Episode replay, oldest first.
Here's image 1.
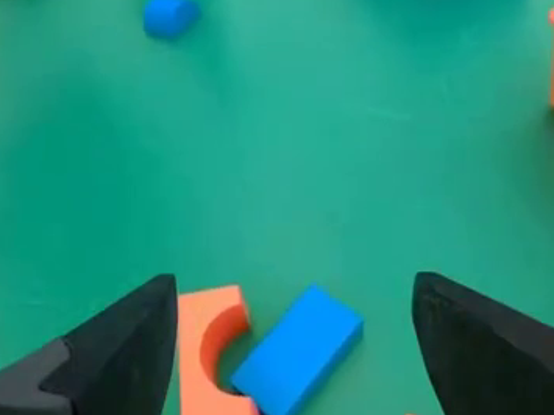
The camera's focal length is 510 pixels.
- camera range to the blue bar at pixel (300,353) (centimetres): 22.0
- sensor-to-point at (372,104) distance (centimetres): 32.2
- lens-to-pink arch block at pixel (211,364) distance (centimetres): 22.2
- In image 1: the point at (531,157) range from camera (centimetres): 28.2
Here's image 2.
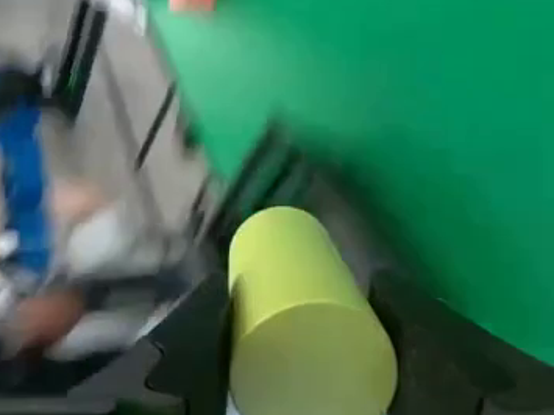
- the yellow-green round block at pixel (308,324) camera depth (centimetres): 8.1
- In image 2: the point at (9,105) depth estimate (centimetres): 65.4
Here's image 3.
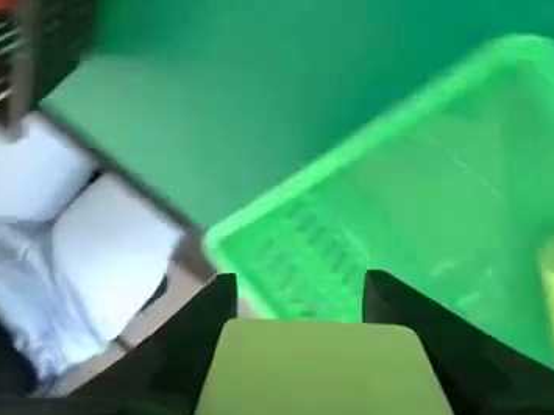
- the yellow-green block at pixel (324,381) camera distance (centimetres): 6.3
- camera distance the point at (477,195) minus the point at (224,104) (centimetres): -3.2
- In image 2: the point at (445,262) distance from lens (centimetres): 25.9
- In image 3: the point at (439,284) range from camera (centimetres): 20.0
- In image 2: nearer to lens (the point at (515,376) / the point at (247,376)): point at (515,376)
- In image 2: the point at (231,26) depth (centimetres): 40.2
